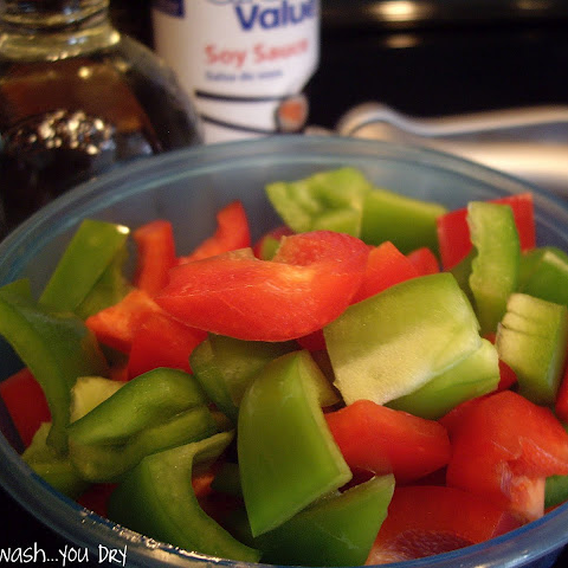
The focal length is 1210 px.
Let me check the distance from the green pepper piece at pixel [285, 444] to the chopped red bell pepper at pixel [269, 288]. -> It comes to 1.4 inches.
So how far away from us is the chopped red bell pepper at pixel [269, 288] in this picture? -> The depth is 10.4 inches.
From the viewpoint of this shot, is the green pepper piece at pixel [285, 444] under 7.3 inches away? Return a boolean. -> False
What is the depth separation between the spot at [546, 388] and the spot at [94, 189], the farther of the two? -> The gap is 2.6 inches.
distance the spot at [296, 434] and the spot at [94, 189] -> About 5.0 inches apart.
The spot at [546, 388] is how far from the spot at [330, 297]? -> Straight line: 2.2 inches.
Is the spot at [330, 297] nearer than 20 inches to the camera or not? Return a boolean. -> True
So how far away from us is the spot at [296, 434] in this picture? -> It's about 9.7 inches away.
